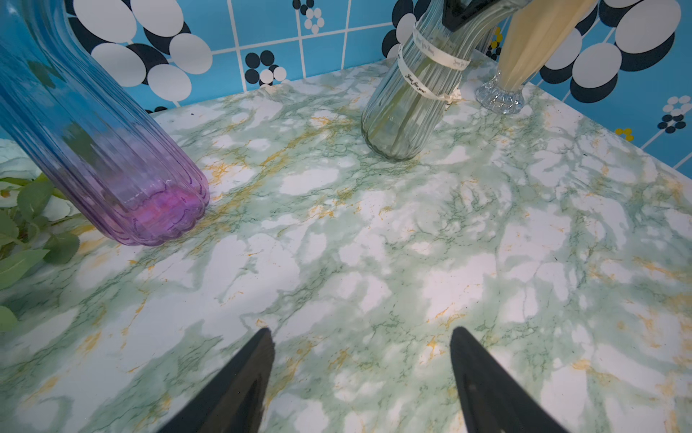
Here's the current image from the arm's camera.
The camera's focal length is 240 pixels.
> how far is the purple vase located at (92,139) in front of gripper along the direction its pointing
Answer in mm. Return JSON.
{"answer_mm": 130}
> Compared with the jaws, is the purple vase located at (92,139) on the left or the right? Return JSON.
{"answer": "left"}
> Self-check: in my camera frame, up or down to aim at the purple vase located at (92,139)? Return JSON.
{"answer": "up"}
